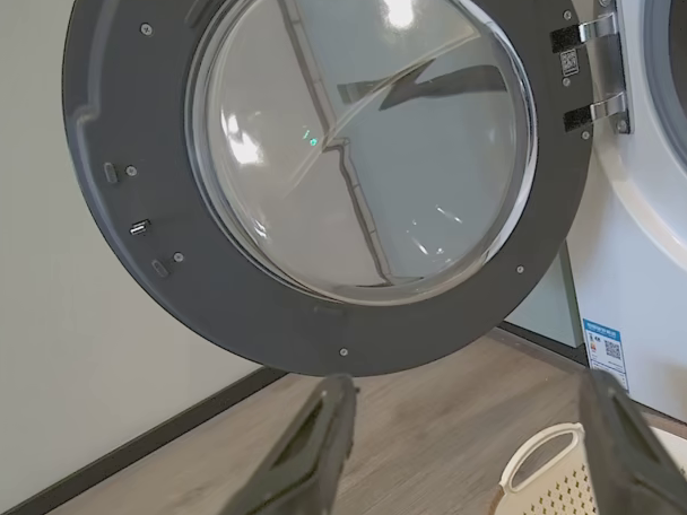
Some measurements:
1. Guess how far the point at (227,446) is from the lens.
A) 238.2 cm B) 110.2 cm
B
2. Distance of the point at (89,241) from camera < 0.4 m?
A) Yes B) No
B
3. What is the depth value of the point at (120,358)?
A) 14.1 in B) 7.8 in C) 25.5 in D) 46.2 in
D
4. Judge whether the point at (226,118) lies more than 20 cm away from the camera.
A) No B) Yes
B
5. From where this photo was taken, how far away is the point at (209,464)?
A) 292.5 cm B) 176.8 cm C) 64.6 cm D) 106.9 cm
D
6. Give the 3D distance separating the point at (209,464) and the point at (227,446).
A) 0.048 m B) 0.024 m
A
